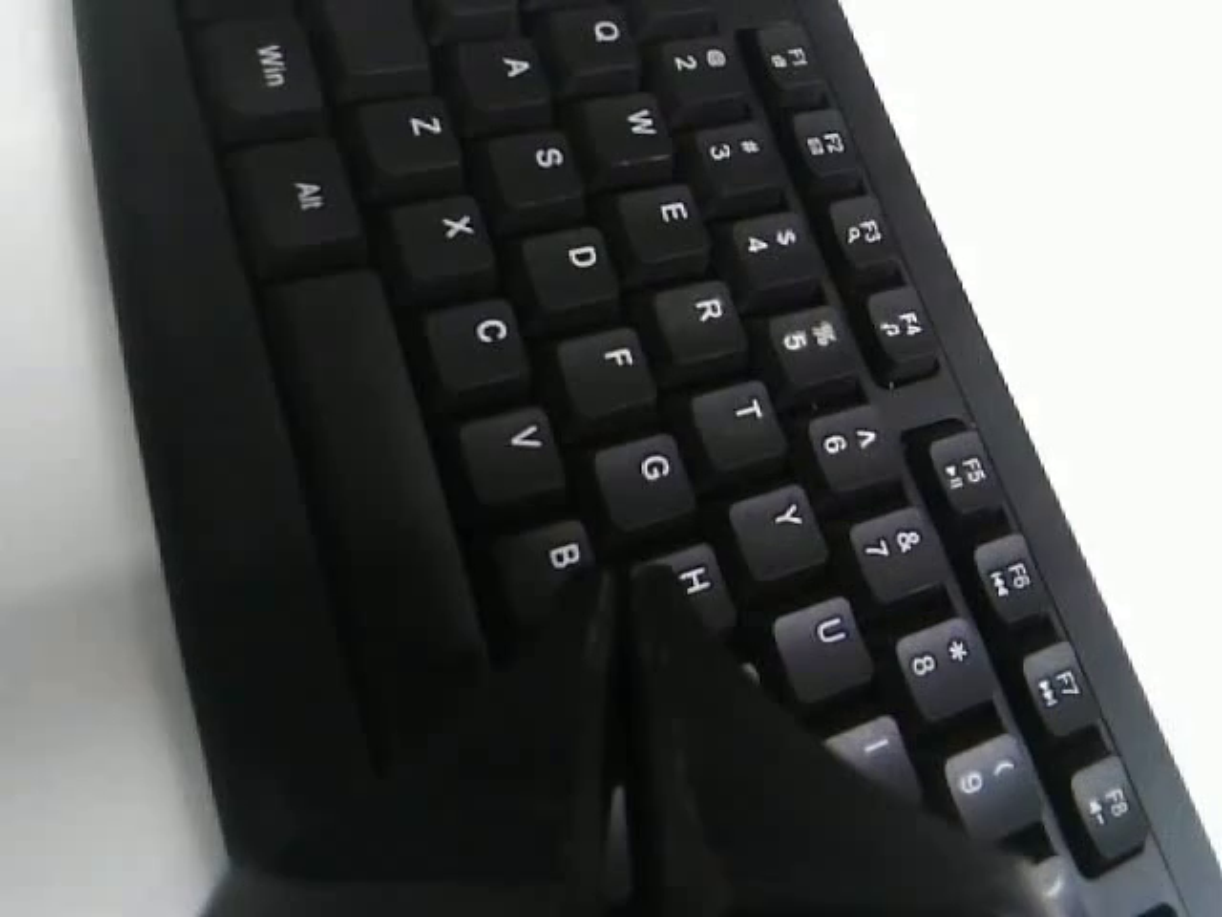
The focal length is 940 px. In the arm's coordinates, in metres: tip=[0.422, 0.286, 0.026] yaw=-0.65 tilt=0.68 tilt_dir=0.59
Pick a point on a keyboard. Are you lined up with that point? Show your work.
Keyboard: at (573, 268)
Where the gripper would land if lowered vertically: (580, 685)
Error right in the picture: about -0.002 m
Error up in the picture: about 0.067 m
Picture right, in the arm's axes = (cos(yaw), sin(yaw)) = (cos(-0.65), sin(-0.65)) = (0.796, -0.605)
Picture up, in the arm's axes = (-sin(yaw), cos(yaw)) = (0.605, 0.796)
Move = error right * picture right + error up * picture up = -0.002 * (0.796, -0.605) + 0.067 * (0.605, 0.796) = (0.039, 0.055) m
Goal = tip + move = (0.422, 0.286) + (0.039, 0.055) = (0.461, 0.341) m
Distance to move = sqrt(0.039^2 + 0.055^2) = 0.067 m
Lined up (within 0.02 m)? 0.067 >= 0.02, so no
